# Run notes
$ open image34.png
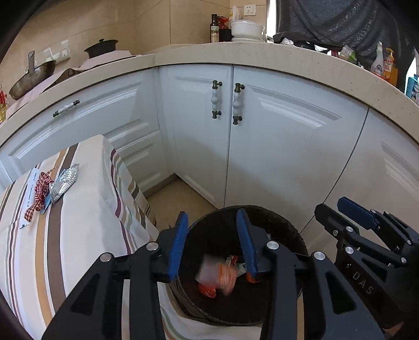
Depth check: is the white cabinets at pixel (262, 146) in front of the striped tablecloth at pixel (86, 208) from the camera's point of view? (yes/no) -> no
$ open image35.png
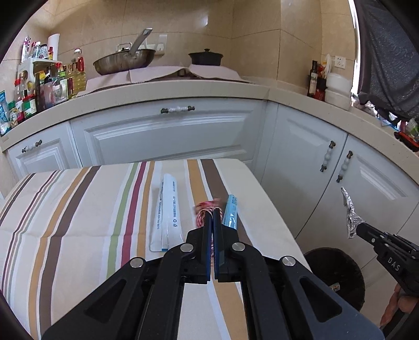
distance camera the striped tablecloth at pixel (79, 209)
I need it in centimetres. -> 21.2 cm
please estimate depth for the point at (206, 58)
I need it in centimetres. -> 66.0 cm
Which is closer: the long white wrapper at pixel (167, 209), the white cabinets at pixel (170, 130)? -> the long white wrapper
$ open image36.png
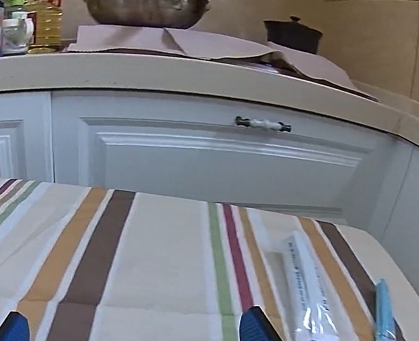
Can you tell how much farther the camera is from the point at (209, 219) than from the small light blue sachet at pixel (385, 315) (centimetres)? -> 13.0 cm
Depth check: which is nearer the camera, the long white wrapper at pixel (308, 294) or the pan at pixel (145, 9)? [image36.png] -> the long white wrapper
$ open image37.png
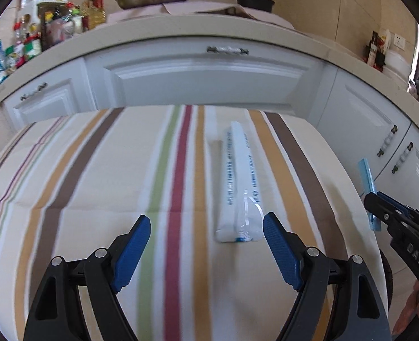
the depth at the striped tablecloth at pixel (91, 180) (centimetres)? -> 16.2 cm
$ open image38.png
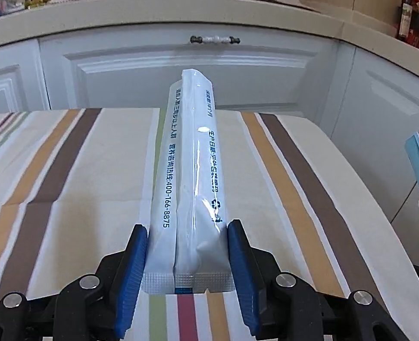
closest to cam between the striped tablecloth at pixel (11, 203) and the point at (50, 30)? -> the striped tablecloth at pixel (11, 203)
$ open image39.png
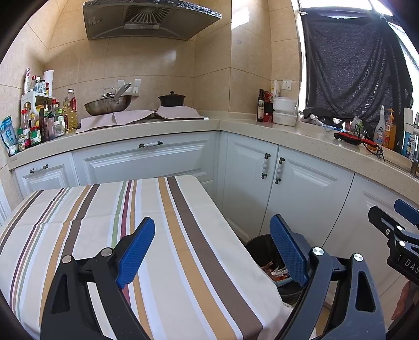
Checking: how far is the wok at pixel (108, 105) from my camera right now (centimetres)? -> 66.7 cm
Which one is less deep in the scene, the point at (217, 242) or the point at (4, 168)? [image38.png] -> the point at (217, 242)
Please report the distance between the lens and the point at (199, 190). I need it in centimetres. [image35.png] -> 28.4 cm
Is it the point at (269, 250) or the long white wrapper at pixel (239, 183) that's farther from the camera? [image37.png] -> the long white wrapper at pixel (239, 183)
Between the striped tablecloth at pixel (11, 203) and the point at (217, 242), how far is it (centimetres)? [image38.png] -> 23.0 cm
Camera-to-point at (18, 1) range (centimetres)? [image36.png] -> 61.2 cm
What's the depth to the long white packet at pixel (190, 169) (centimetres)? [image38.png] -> 12.8 cm
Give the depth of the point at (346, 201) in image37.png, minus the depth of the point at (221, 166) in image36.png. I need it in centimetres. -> -48.5 cm
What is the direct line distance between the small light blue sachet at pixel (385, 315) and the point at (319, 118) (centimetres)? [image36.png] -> 47.7 cm
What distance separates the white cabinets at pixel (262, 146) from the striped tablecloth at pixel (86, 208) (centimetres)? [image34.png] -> 41.8 cm
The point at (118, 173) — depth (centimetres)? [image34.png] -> 34.5 cm
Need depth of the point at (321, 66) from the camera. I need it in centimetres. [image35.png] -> 59.9 cm
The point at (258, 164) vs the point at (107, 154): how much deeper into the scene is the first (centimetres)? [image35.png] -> 34.0 cm
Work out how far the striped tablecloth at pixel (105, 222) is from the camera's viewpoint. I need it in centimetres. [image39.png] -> 30.6 cm
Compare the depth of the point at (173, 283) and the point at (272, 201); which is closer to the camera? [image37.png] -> the point at (173, 283)
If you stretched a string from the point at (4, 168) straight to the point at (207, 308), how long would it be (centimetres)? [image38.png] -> 28.4 cm
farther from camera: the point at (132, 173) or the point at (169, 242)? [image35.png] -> the point at (132, 173)
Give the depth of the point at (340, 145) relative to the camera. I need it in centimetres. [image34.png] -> 25.8 cm
